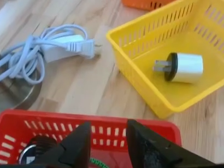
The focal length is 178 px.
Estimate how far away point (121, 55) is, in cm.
18.1
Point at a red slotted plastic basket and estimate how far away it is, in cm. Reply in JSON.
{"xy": [11, 140], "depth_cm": 16.3}
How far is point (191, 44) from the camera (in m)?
0.25
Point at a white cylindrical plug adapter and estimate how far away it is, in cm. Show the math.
Location: (184, 67)
Endpoints: (176, 82), (179, 52)
Size in the image = √((179 - 176)² + (82 - 52)²) = 30 px
Physical size ≈ 3.4 cm
Depth = focal length · physical size / size in the image = 178 · 3.4 / 30 = 20.2 cm
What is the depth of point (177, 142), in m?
0.13
